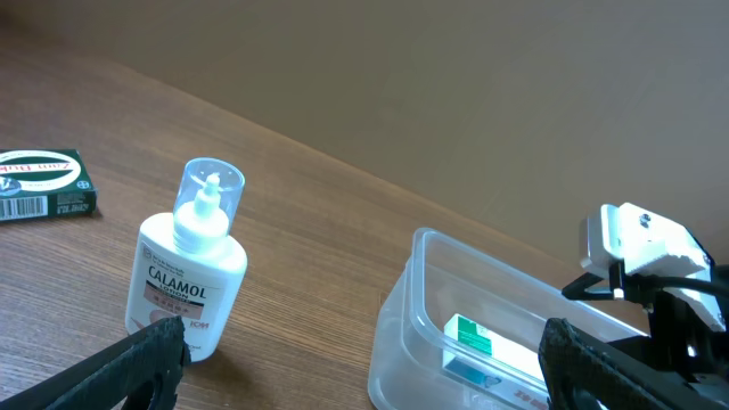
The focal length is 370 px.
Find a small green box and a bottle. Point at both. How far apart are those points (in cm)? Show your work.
Small green box: at (42, 187), depth: about 27.4 cm
Bottle: at (189, 289), depth: about 20.3 cm
Gap across the image: about 15.7 cm
Depth gap = 27.4 - 20.3 = 7.1 cm
Distance = sqrt(gap across the image^2 + depth gap^2) = sqrt(15.7^2 + 7.1^2) = 17.2 cm
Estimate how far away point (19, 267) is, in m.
0.24
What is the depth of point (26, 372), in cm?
20.1
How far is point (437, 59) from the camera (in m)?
0.54
